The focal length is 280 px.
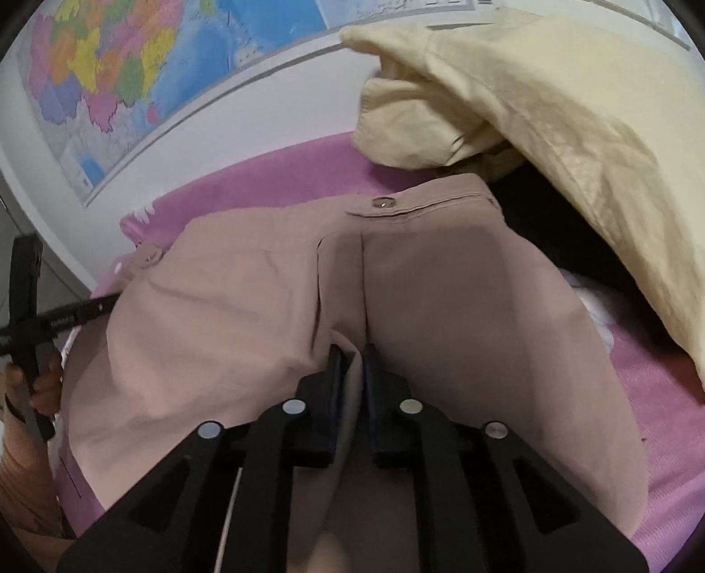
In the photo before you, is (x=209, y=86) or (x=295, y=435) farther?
(x=209, y=86)

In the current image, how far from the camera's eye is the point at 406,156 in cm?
16.8

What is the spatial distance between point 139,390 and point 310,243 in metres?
0.164

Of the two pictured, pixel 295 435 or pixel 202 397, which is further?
pixel 202 397

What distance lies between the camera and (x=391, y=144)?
0.169m

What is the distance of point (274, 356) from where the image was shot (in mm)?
131

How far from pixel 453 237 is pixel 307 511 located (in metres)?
0.140

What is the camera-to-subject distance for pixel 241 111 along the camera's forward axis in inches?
11.16

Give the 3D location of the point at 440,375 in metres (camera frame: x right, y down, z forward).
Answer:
(0.035, 0.035, 0.101)

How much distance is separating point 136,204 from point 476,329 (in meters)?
0.654

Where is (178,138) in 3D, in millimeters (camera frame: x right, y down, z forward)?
(-266, -230, 318)

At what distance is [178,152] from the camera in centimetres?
33.9

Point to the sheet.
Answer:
(666, 399)

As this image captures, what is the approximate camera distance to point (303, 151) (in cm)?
30.8

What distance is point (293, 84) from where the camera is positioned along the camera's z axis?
0.252 metres

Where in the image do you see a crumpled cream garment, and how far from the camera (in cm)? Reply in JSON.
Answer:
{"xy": [530, 106], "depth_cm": 7.4}

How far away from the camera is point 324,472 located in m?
0.079

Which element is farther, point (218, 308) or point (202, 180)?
point (202, 180)

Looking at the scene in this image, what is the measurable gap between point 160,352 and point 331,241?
0.468ft
